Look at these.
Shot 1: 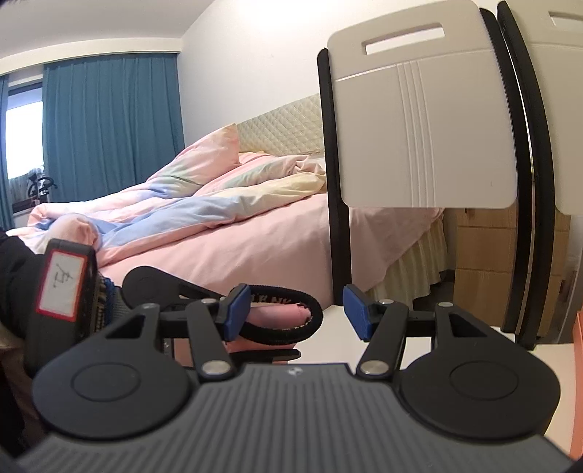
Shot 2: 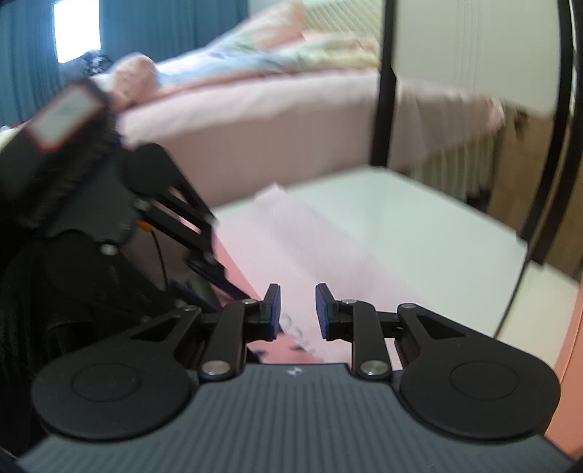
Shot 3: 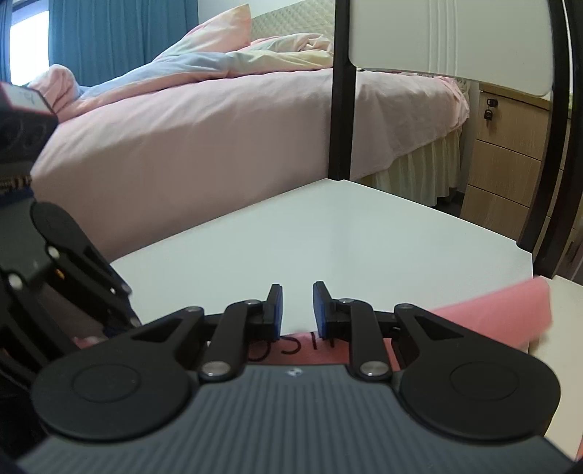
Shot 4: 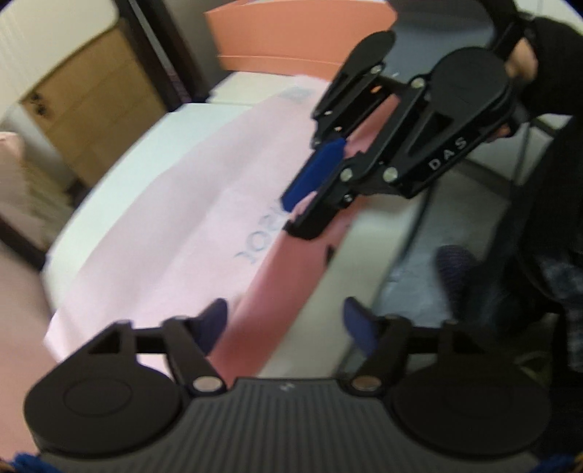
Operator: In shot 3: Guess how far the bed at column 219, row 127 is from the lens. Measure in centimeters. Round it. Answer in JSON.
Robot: {"estimate_cm": 31}
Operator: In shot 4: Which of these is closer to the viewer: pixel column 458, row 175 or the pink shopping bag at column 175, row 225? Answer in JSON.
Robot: {"estimate": "pink shopping bag at column 175, row 225"}
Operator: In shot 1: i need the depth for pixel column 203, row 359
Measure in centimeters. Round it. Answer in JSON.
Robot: {"estimate_cm": 6}
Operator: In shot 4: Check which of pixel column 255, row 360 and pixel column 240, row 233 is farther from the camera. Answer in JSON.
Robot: {"estimate": "pixel column 240, row 233"}
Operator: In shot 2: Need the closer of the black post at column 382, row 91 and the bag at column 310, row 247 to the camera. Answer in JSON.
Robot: {"estimate": "bag"}
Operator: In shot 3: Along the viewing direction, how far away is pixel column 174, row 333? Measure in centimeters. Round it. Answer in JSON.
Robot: {"estimate_cm": 7}
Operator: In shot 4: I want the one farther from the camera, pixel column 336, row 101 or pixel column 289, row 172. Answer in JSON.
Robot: {"estimate": "pixel column 289, row 172"}
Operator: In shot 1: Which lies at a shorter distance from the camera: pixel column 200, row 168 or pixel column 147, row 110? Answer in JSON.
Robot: {"estimate": "pixel column 200, row 168"}
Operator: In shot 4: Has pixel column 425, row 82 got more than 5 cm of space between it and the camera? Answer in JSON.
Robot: {"estimate": true}
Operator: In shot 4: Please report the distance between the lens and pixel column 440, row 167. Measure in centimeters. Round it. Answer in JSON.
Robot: {"estimate_cm": 10}
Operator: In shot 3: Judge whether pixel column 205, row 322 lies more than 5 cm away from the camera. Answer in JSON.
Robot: {"estimate": true}
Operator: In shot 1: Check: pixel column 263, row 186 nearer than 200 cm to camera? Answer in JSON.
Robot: {"estimate": true}
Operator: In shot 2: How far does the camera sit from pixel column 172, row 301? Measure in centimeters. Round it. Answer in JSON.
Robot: {"estimate_cm": 17}
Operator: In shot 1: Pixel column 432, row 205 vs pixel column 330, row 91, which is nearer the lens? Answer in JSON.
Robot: {"estimate": "pixel column 432, row 205"}
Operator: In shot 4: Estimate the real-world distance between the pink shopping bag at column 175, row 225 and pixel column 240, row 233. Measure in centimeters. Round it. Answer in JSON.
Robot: {"estimate_cm": 7}
